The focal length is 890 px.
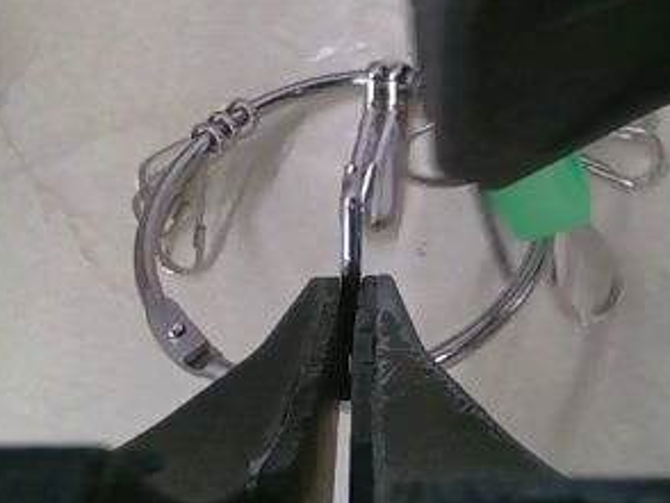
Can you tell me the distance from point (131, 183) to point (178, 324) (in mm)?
38

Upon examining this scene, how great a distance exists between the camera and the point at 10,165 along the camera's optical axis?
0.766 ft

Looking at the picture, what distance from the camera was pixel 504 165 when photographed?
0.355 feet

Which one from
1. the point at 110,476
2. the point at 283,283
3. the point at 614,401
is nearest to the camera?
the point at 110,476

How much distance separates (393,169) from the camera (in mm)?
201

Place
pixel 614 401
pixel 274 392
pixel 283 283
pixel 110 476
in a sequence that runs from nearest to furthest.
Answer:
1. pixel 110 476
2. pixel 274 392
3. pixel 614 401
4. pixel 283 283

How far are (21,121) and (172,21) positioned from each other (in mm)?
48

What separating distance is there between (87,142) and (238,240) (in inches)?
1.94

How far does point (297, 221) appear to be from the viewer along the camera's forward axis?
0.681ft

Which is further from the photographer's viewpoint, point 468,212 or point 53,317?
point 53,317

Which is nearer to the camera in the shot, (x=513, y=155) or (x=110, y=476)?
(x=110, y=476)

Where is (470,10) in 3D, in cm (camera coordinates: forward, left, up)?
(7.7, -1.2, 2.2)

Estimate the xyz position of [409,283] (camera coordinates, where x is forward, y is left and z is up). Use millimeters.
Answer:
(199, -17, -7)

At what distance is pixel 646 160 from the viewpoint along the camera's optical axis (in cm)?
18.4

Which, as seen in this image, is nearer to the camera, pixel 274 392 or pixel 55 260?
pixel 274 392

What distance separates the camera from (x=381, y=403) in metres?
0.095

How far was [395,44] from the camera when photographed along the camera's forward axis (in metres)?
0.204

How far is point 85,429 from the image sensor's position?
0.723 feet

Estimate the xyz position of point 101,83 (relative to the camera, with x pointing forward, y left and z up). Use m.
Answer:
(0.227, 0.059, 0.043)

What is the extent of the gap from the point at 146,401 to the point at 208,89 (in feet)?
0.248

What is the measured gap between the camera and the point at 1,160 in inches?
9.24

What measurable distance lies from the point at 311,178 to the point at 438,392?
11.4 cm
